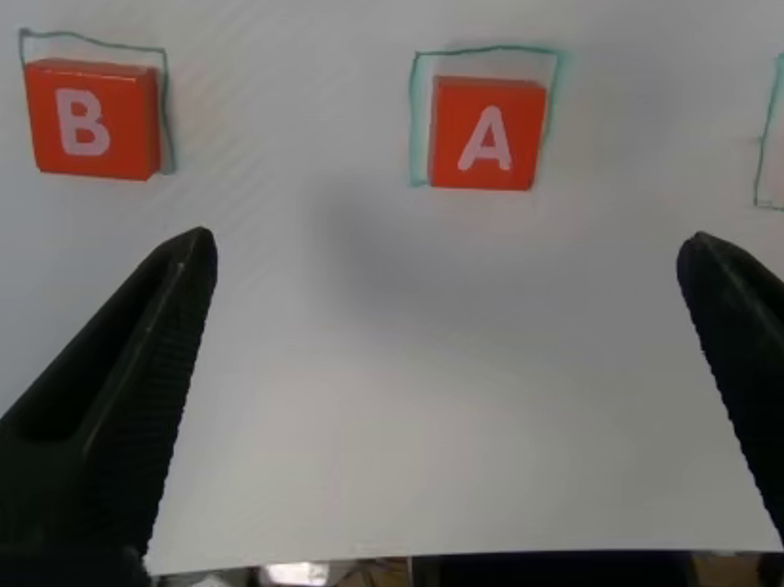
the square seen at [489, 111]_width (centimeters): 3.0
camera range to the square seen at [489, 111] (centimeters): 16.8
